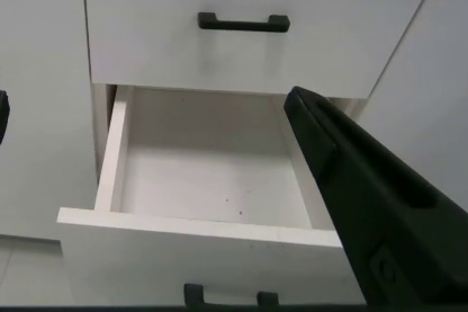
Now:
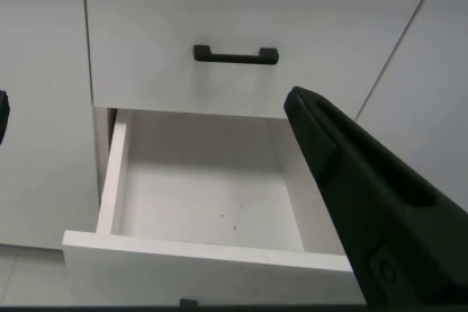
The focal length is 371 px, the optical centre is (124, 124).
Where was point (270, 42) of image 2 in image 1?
[280, 8]
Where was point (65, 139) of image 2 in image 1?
[62, 118]
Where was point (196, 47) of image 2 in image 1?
[200, 15]
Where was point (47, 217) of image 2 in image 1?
[44, 205]
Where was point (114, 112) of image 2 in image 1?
[113, 88]
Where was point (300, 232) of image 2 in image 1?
[310, 216]
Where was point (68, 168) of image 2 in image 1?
[65, 151]
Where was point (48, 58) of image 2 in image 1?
[43, 28]
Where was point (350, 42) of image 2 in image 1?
[366, 7]
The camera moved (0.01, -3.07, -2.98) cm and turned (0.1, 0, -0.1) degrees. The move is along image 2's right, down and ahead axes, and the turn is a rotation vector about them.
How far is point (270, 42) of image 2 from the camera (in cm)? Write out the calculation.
Match in image 1: (280, 8)
Lens distortion: small
With the camera's turn undone = (280, 8) rotated by (-0.1, 0, 0.1) degrees = (280, 9)
Parallax in y = 9 − 42 = -33 px
Pixels from centre = 9 − 124 = -115 px
Depth = (focal length × move down − pixels from centre × move ahead) ÷ parallax = (371 × (-3.07) − (-115) × (-2.98)) ÷ (-33) = (-1138.97 − 342.7) ÷ (-33) = -1481.67 ÷ (-33) = 44.9 cm
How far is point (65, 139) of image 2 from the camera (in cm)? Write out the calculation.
Match in image 1: (62, 118)
Lens distortion: small
With the camera's turn undone = (62, 118) rotated by (-0.1, 0, 0.1) degrees = (62, 119)
Parallax in y = 119 − 139 = -20 px
Pixels from centre = 119 − 124 = -5 px
Depth = (focal length × move down − pixels from centre × move ahead) ÷ parallax = (371 × (-3.07) − (-5) × (-2.98)) ÷ (-20) = (-1138.97 − 14.9) ÷ (-20) = -1153.87 ÷ (-20) = 57.7 cm
